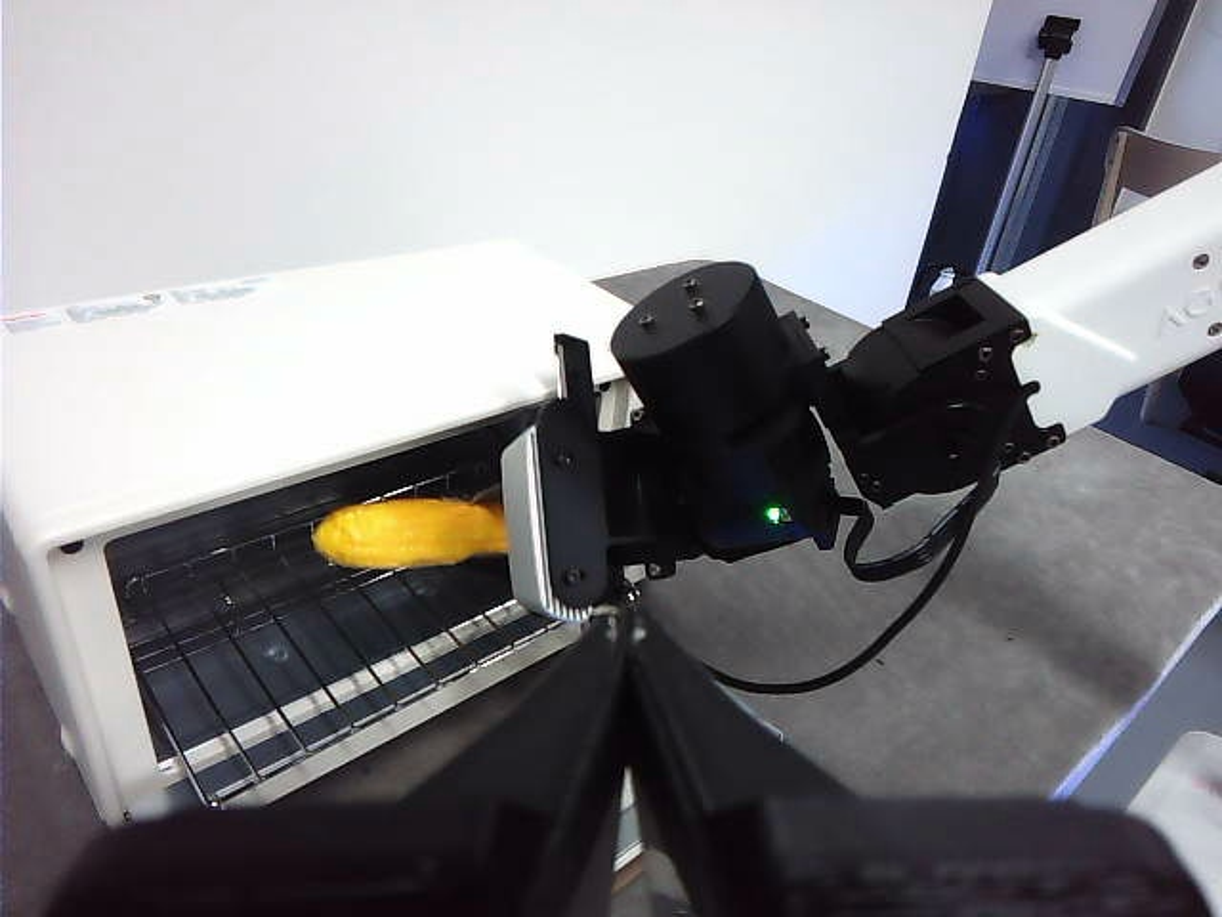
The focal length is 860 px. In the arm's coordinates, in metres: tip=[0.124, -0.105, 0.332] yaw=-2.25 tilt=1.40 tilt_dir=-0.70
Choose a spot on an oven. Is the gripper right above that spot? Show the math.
Oven: pixel (249, 365)
Where the gripper would land: below the image
Error right in the image ≈ -0.171 m
Error up in the image ≈ 0.295 m
Image right, in the arm's axes = (cos(yaw), sin(yaw)) = (cos(-2.25), sin(-2.25)) = (-0.628, -0.778)
Image up, in the arm's axes = (-sin(yaw), cos(yaw)) = (0.778, -0.628)
Move = error right × image right + error up × image up = -0.171 × (-0.628, -0.778) + 0.295 × (0.778, -0.628) = (0.337, -0.052) m
Target = tip + move = (0.124, -0.105) + (0.337, -0.052) = (0.461, -0.157) m
Distance to move = √(0.337² + (-0.052)²) = 0.341 m
Lined up (within 0.02 m)? 0.341 ≥ 0.02, so no
